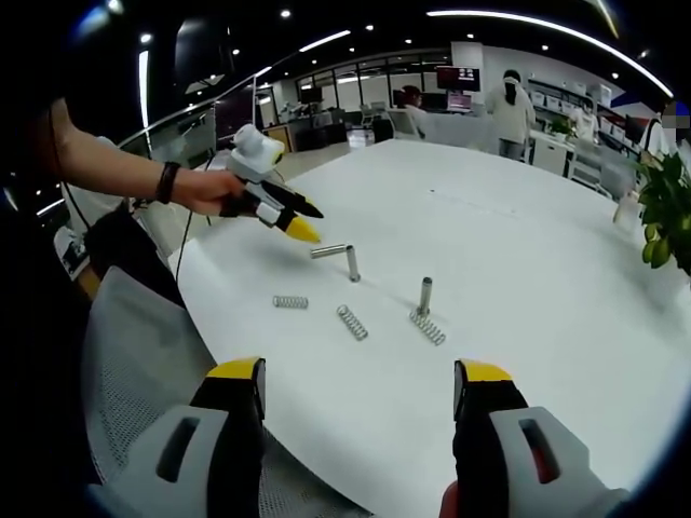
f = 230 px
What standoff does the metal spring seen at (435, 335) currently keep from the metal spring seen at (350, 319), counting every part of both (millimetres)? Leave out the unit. 55
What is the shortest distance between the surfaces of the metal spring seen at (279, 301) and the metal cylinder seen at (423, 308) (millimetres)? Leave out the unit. 148
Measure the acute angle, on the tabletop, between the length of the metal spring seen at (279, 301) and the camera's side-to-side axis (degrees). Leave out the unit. 9
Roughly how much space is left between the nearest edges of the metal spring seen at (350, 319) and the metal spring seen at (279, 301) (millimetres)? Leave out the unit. 47
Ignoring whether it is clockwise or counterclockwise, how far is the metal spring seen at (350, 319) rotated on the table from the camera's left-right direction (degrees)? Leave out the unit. 60
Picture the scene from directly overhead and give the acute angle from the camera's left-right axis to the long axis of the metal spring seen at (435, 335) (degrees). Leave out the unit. 58
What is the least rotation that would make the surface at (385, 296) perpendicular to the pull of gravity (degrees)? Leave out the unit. 0
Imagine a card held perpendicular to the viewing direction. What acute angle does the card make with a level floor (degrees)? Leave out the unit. 51
